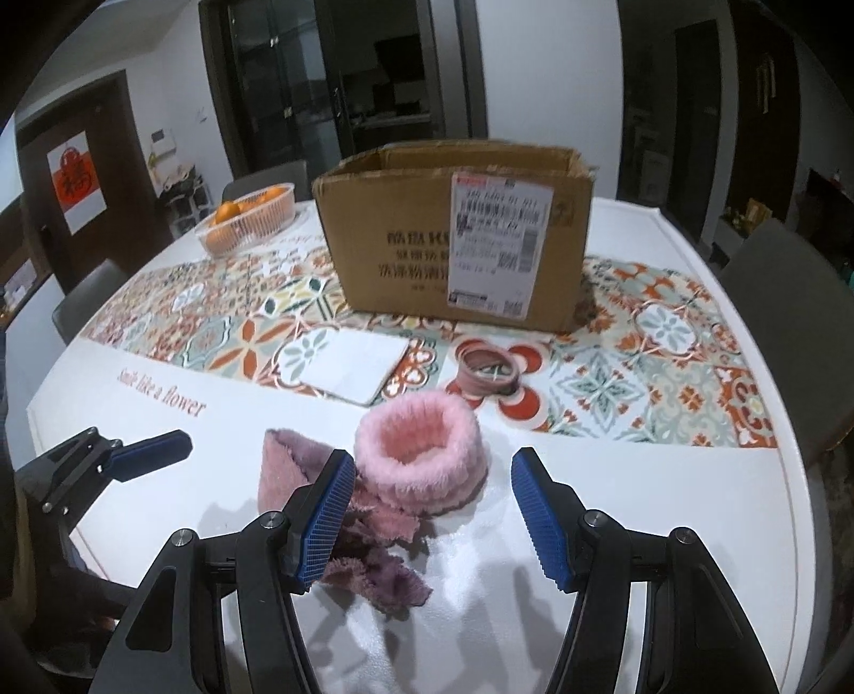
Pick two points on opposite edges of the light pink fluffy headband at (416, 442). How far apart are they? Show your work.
Actual size: about 7.2 cm
Endpoints: (406, 394), (432, 513)
Apparent size = sqrt((432 - 406)^2 + (513 - 394)^2) = 122 px
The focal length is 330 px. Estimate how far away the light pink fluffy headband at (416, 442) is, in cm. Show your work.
Depth = focal length * actual size / apparent size = 330 * 7.2 / 122 = 19.5 cm
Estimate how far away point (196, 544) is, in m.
0.060
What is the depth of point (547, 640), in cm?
12.8
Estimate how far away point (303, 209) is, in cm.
69.9
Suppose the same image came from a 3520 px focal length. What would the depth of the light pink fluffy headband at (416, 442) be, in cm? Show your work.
Depth = focal length * actual size / apparent size = 3520 * 7.2 / 122 = 207.7 cm
